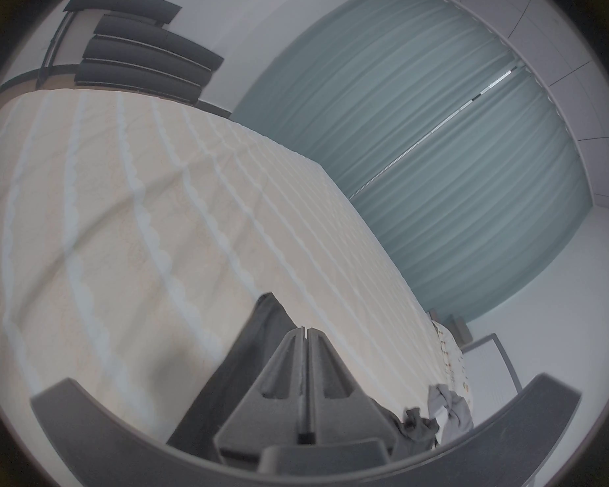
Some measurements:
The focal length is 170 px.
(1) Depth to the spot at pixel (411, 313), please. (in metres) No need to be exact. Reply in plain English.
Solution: The z-distance from the camera to the spot at pixel (411, 313) is 0.71 metres.
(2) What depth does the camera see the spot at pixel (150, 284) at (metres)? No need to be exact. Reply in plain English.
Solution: In camera coordinates, the spot at pixel (150, 284) has a depth of 0.11 metres.
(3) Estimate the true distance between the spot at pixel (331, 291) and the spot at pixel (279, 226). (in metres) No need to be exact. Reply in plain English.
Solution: The actual distance between the spot at pixel (331, 291) and the spot at pixel (279, 226) is close to 0.16 metres.
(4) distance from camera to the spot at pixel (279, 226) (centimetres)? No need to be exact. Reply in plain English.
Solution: The camera is separated from the spot at pixel (279, 226) by 32 centimetres.
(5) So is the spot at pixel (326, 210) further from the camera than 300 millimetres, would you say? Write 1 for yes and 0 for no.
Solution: 1
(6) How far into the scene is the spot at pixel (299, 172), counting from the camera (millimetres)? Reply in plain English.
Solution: The distance between the lens and the spot at pixel (299, 172) is 653 millimetres.
